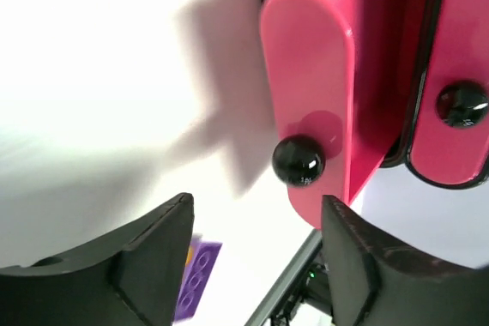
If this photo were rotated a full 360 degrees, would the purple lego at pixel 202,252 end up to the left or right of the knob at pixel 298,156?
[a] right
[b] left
b
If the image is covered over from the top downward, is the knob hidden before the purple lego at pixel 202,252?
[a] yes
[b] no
a
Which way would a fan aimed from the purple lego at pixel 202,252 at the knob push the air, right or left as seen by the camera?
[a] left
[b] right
b
